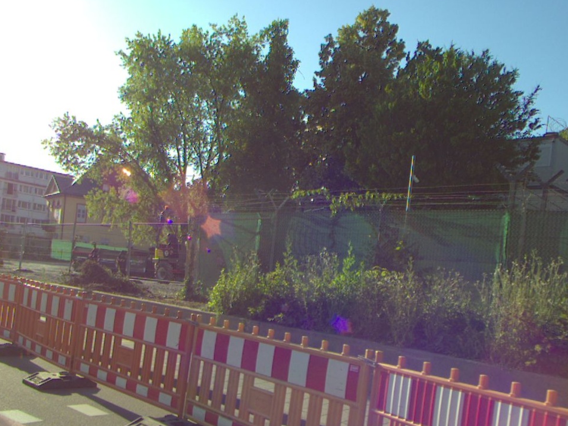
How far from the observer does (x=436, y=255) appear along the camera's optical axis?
10.2m

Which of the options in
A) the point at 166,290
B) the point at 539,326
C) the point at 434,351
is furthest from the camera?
the point at 166,290

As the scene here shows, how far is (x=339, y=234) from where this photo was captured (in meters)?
11.5

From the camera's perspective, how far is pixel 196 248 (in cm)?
1392

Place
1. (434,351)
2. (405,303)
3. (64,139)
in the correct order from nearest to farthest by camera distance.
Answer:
(434,351) → (405,303) → (64,139)

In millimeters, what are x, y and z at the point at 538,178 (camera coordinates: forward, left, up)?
(11074, -4588, 571)

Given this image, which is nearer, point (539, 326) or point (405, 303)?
point (539, 326)

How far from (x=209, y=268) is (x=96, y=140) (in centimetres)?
3286

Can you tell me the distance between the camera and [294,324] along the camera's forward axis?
9.18 m

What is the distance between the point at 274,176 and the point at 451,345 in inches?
1373

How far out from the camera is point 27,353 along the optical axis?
822 centimetres

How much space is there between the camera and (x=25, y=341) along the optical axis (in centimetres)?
824

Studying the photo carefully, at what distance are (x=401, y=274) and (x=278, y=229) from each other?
4.28 metres

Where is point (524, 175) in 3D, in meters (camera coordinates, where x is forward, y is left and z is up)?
(9.72, -3.81, 0.55)

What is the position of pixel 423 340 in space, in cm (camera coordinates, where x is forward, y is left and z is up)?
(815, -194, -170)

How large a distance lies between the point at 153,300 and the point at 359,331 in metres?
6.38

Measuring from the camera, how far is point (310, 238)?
39.1 feet

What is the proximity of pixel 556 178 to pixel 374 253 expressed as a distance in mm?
3433

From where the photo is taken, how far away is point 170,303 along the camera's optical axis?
12.7m

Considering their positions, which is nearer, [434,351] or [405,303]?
[434,351]

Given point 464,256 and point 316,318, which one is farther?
point 464,256

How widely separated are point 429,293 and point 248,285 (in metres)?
3.21

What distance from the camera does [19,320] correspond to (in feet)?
28.0
